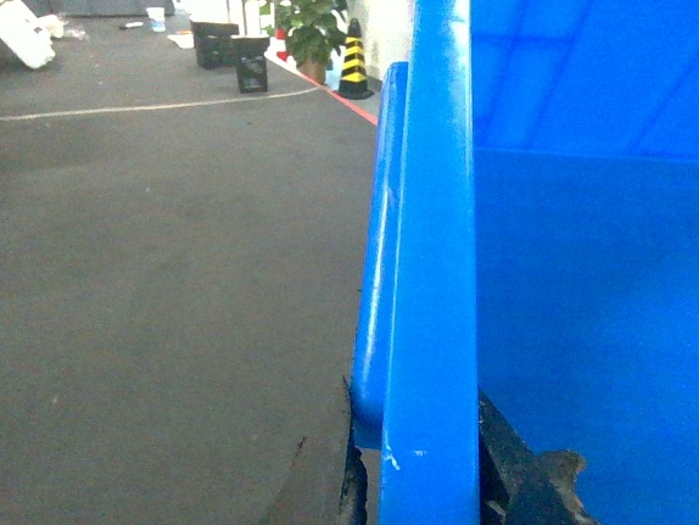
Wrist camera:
The camera sees the spot at (449, 60) at a depth of 117 mm.
Of the spot at (188, 319) and the spot at (320, 435), the one sitting further away is the spot at (188, 319).
Looking at the spot at (102, 468) and the spot at (331, 106), the one further back is the spot at (331, 106).
distance from the spot at (677, 296) to the spot at (102, 468) is roughly 416 mm
The spot at (609, 367) is at a depth of 240 mm.
